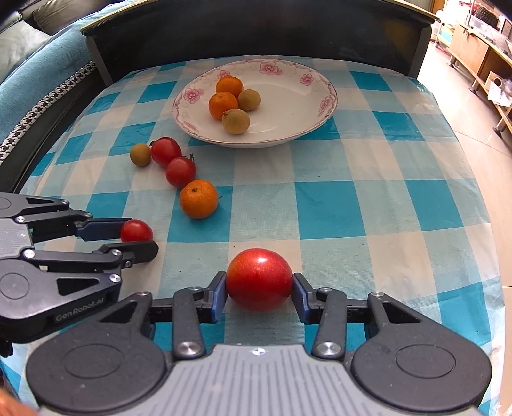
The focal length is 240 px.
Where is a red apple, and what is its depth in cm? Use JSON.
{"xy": [258, 279], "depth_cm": 11.9}
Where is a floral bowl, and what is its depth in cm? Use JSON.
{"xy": [315, 96], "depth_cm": 24.7}
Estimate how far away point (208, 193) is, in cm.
18.9
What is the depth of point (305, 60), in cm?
31.9
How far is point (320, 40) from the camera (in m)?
0.294
